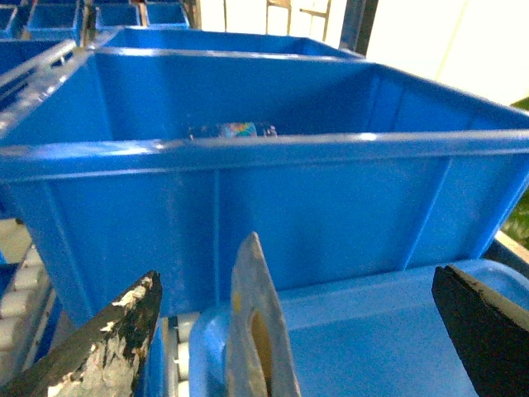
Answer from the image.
pointing line of jaws within 50 millimeters of the large blue bin at 384,175 no
How far forward along the gripper's pointing direction does the large blue bin at 384,175 sit relative to the gripper's fingertips? approx. 167 millimeters
